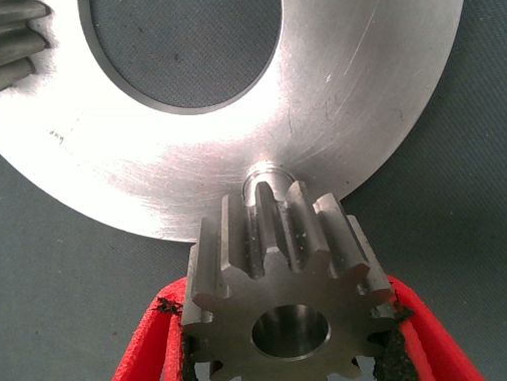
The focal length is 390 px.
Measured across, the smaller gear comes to 47 millimeters.
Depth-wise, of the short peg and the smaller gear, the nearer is the smaller gear.
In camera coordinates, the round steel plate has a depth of 102 millimeters.
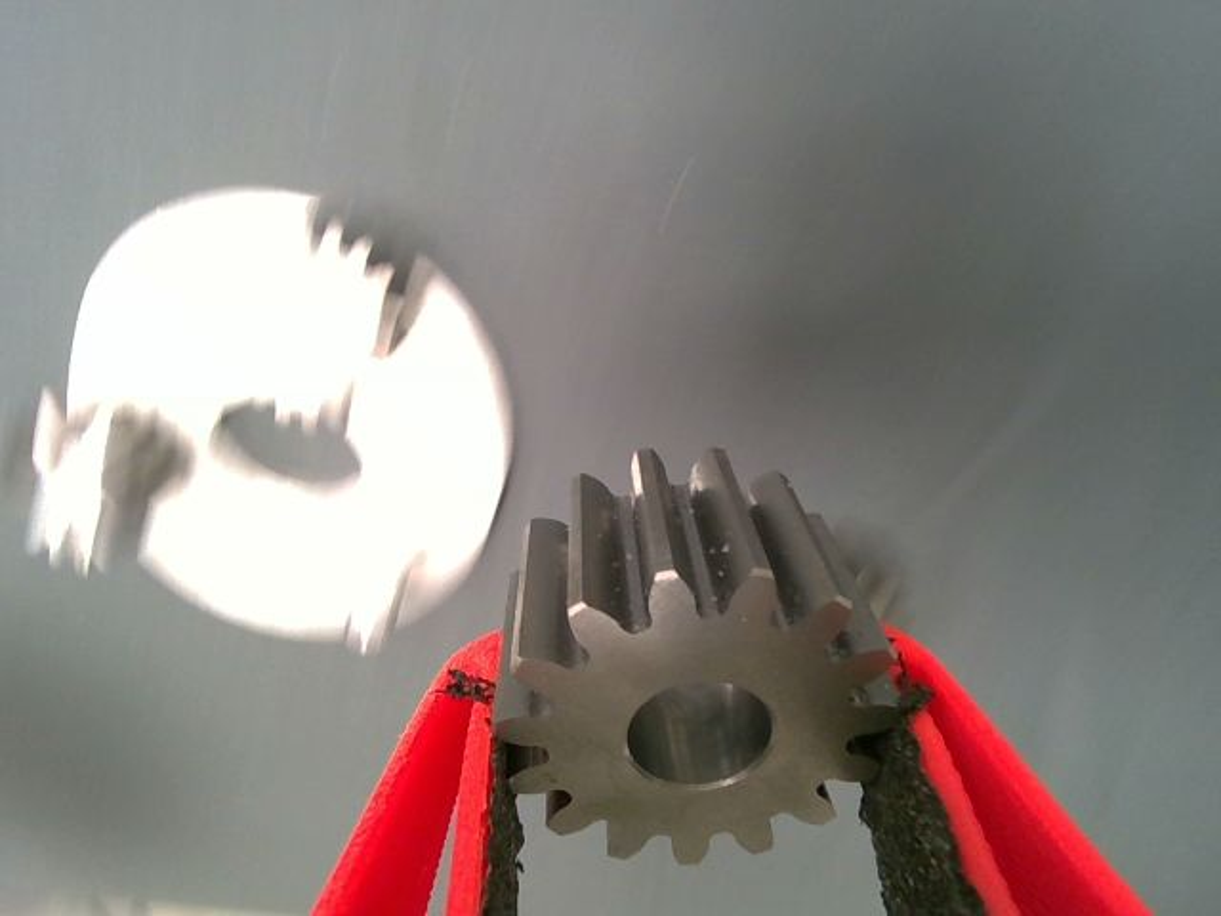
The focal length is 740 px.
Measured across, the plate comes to 133 millimeters.
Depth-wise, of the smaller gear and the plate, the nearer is the smaller gear.
